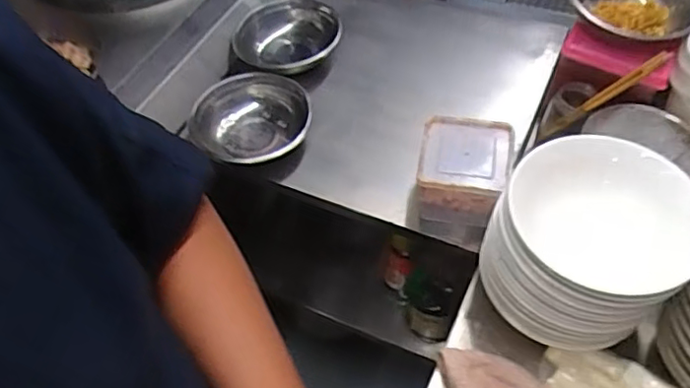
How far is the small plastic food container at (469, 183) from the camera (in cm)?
80.8
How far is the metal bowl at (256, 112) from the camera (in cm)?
90.4
